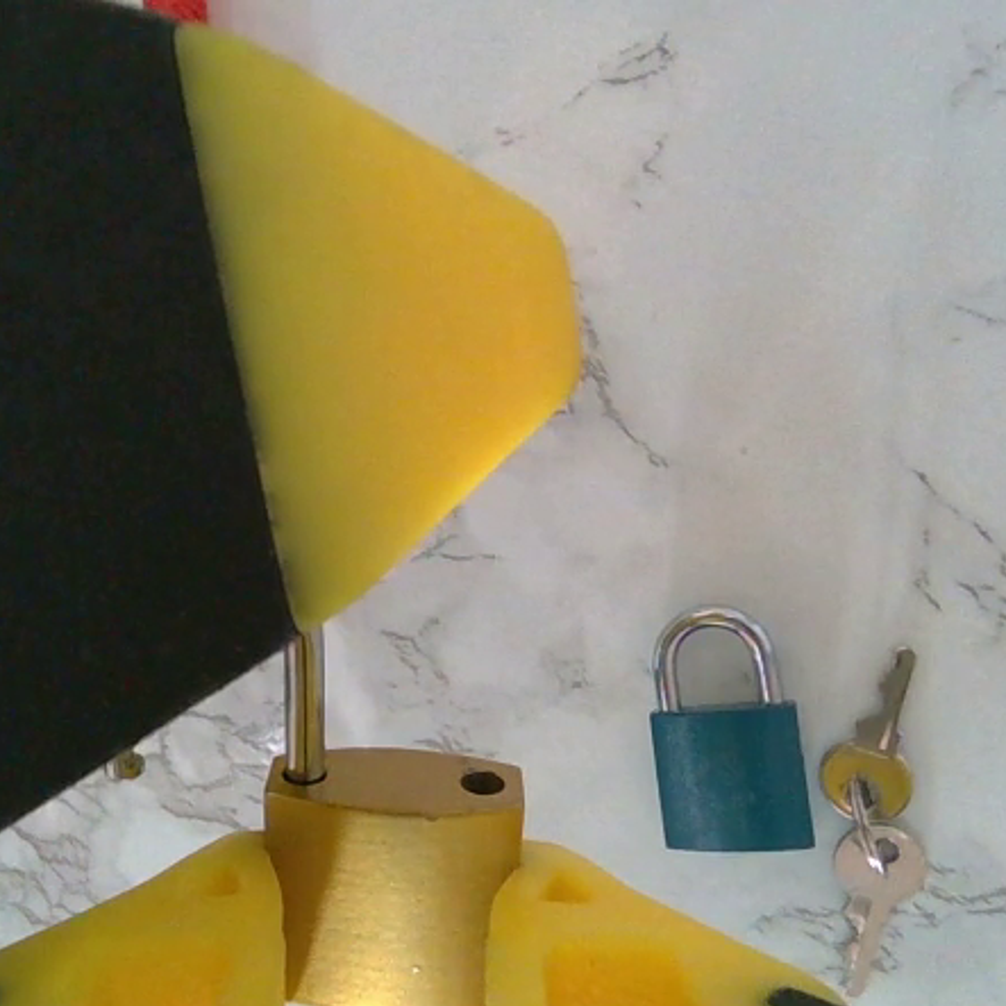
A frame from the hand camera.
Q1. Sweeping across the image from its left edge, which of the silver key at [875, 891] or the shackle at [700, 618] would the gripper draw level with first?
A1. The shackle

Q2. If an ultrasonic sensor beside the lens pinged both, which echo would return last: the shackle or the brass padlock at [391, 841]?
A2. The shackle

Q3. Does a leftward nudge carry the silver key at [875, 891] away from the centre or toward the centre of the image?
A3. Toward the centre

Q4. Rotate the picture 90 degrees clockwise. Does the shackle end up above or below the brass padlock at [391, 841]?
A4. Below

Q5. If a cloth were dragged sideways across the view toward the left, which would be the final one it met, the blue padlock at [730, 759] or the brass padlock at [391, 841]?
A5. The brass padlock

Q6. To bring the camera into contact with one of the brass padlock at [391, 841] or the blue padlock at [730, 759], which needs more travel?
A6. The blue padlock

